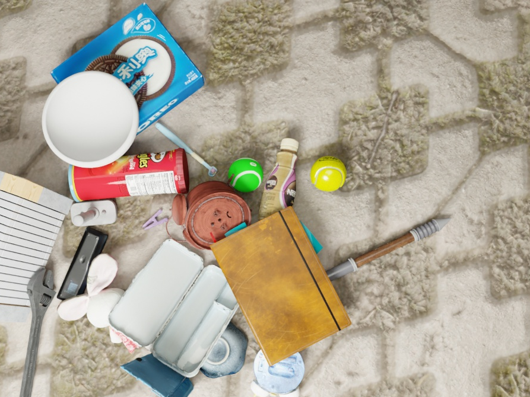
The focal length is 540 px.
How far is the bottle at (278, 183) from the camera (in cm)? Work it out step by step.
Edge pixels: (289, 137), (275, 212)
Actual size across the line of sight: about 14.2 cm
Size in pixels = sqrt((289 - 275)^2 + (212 - 137)^2) = 76 px
Distance from the camera = focal length * actual size / size in pixels = 540 * 14.2 / 76 = 100.9 cm
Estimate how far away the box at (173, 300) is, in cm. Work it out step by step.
Edge pixels: (217, 266), (155, 358)
Actual size across the line of sight: about 19.9 cm
Size in pixels = sqrt((217 - 155)^2 + (358 - 266)^2) = 111 px
Distance from the camera = focal length * actual size / size in pixels = 540 * 19.9 / 111 = 96.8 cm
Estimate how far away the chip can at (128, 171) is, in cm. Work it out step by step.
Edge pixels: (68, 179), (188, 170)
Actual size across the line of sight: about 22.8 cm
Size in pixels = sqrt((188 - 68)^2 + (179 - 170)^2) = 120 px
Distance from the camera = focal length * actual size / size in pixels = 540 * 22.8 / 120 = 102.6 cm
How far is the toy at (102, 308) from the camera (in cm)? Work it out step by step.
Edge pixels: (58, 306), (140, 346)
Actual size across the line of sight: about 16.8 cm
Size in pixels = sqrt((140 - 58)^2 + (346 - 306)^2) = 91 px
Distance from the camera = focal length * actual size / size in pixels = 540 * 16.8 / 91 = 99.7 cm
